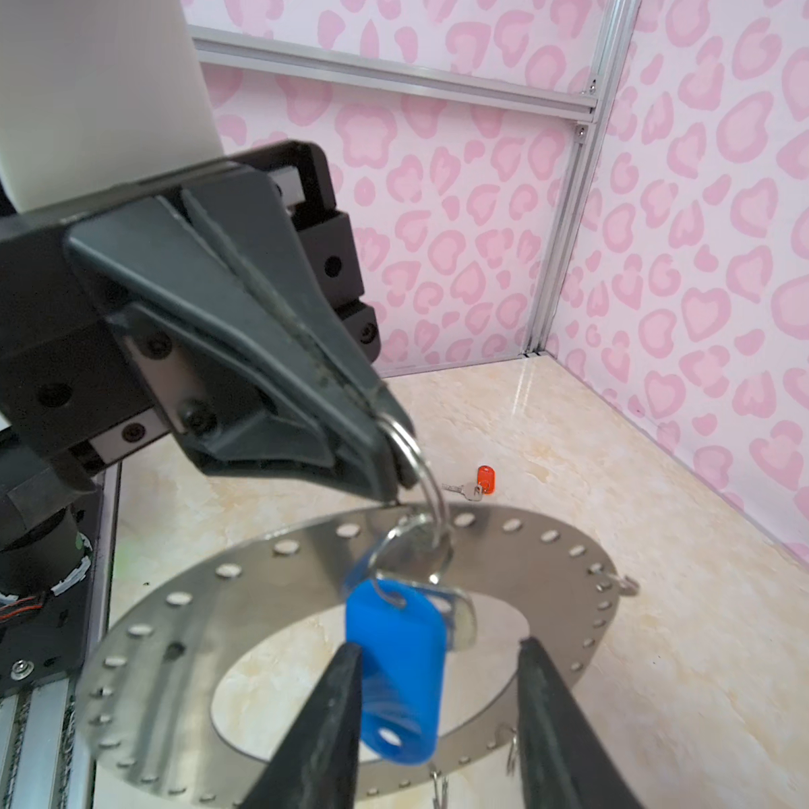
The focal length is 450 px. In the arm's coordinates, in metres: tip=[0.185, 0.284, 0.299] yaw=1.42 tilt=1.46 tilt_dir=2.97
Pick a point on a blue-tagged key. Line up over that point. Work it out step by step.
Blue-tagged key: at (398, 673)
Spot straight below the gripper: (432, 665)
Gap right in the picture ≈ -0.008 m
Gap up in the picture ≈ -0.002 m
Picture right, in the arm's axes = (cos(yaw), sin(yaw)) = (cos(1.42), sin(1.42)) = (0.150, 0.989)
Picture up, in the arm's axes = (-sin(yaw), cos(yaw)) = (-0.989, 0.150)
Move = gap right × picture right + gap up × picture up = -0.008 × (0.150, 0.989) + (-0.002) × (-0.989, 0.150) = (0.001, -0.008) m
Target = tip + move = (0.185, 0.284) + (0.001, -0.008) = (0.186, 0.276) m
Length of the move = √(0.001² + (-0.008)²) = 0.008 m
Already lined up (within 0.02 m)? 0.008 < 0.02, so yes
